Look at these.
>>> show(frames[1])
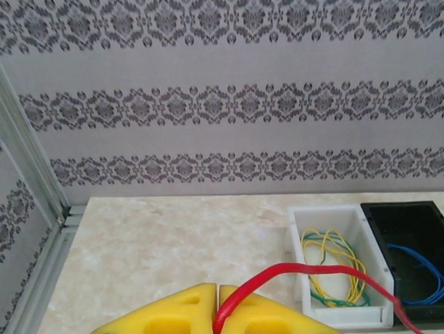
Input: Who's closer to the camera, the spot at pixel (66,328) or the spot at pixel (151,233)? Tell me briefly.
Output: Pretty sure it's the spot at pixel (66,328).
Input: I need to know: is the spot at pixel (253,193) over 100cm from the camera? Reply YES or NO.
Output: NO
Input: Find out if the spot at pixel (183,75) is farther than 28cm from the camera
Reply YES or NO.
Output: YES
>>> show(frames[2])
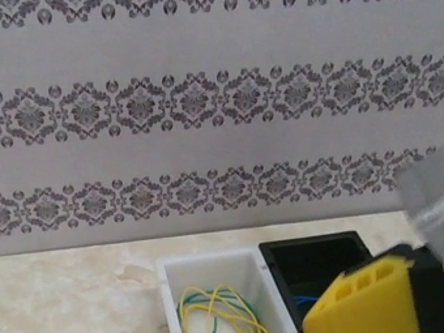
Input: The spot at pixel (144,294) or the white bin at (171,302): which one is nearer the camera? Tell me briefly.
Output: Looks like the white bin at (171,302).
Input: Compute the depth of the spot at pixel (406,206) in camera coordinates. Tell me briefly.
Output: I'd say 20.1cm.
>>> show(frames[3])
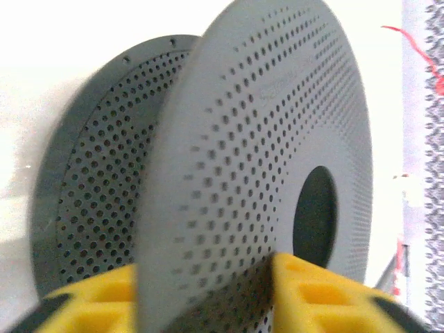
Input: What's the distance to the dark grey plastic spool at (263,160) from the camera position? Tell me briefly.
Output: 7.8cm.
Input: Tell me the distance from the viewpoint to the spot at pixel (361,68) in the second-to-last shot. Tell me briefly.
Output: The depth is 61.9cm.
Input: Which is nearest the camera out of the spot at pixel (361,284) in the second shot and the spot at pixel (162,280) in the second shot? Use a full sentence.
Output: Pretty sure it's the spot at pixel (361,284) in the second shot.
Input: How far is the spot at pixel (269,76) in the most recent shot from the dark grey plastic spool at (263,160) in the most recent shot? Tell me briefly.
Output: Close to 2.4cm.
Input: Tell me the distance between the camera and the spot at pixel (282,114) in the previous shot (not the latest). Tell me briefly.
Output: Somewhere near 62.8cm.
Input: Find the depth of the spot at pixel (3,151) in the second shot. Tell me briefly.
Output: Maybe 54.8cm.
